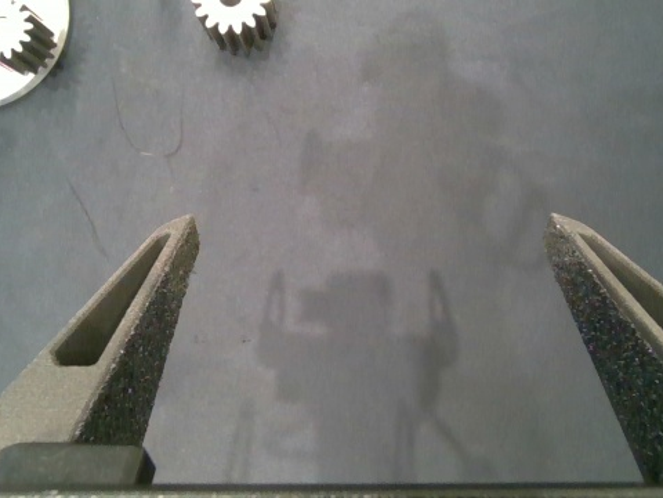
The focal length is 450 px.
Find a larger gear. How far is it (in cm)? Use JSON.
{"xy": [238, 21], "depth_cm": 28.3}
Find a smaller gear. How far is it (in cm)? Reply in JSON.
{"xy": [8, 33], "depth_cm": 26.8}
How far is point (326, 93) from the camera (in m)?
0.311
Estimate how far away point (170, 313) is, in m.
0.106
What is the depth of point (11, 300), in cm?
31.0
